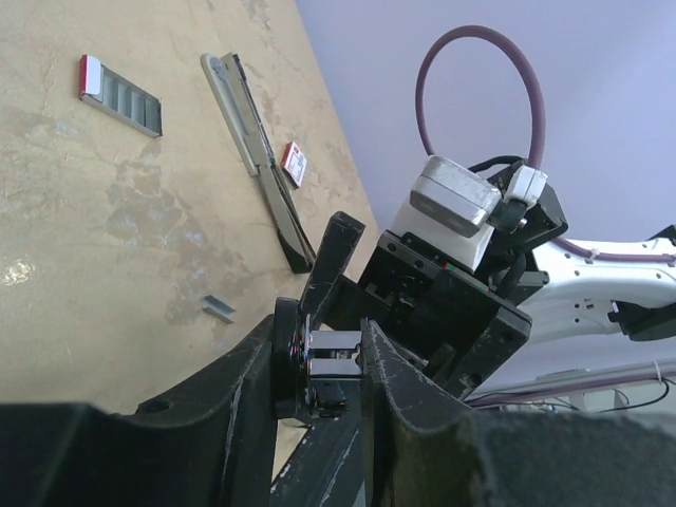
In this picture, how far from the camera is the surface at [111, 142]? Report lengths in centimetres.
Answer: 33.3 cm
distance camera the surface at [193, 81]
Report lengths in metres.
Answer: 0.453 m
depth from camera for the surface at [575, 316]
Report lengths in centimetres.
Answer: 50.7 cm
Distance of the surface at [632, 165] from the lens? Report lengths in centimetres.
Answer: 73.6 cm
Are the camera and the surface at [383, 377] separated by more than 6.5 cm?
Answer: Yes
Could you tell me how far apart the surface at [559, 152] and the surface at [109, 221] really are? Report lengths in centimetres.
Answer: 76.2 cm
